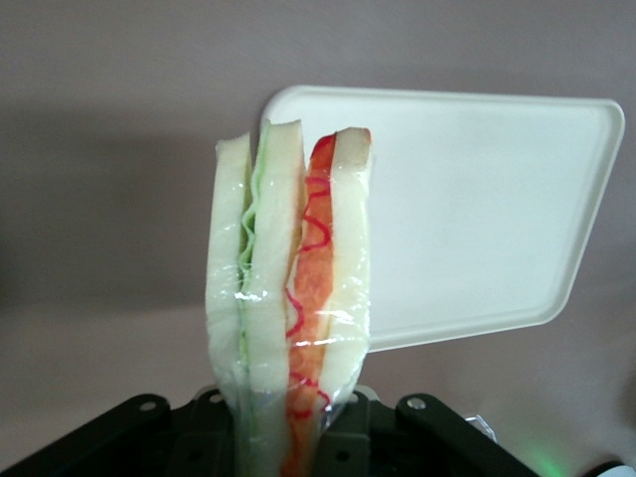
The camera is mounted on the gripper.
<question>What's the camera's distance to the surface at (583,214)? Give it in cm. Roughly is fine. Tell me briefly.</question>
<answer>Looking through the camera, the surface at (583,214) is about 44cm away.</answer>
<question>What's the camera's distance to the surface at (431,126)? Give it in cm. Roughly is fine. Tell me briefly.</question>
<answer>Looking through the camera, the surface at (431,126) is about 35cm away.</answer>
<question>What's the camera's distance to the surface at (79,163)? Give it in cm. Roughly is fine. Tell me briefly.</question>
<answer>Looking through the camera, the surface at (79,163) is about 28cm away.</answer>
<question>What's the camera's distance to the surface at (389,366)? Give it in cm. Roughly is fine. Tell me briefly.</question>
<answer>Looking through the camera, the surface at (389,366) is about 45cm away.</answer>
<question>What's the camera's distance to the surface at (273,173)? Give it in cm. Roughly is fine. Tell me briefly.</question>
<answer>Looking through the camera, the surface at (273,173) is about 12cm away.</answer>
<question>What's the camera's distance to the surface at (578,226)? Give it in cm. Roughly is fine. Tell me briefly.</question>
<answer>Looking through the camera, the surface at (578,226) is about 45cm away.</answer>
